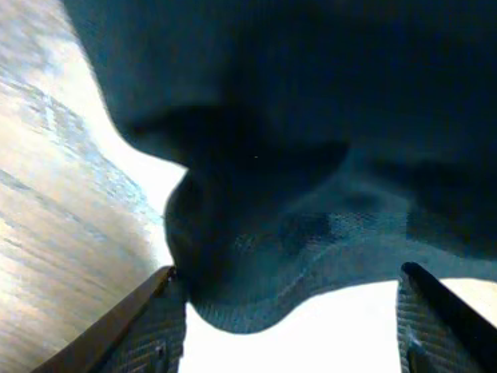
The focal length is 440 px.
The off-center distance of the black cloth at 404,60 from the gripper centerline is 2.9 cm to the right.
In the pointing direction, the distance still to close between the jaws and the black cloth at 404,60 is 2.4 cm.
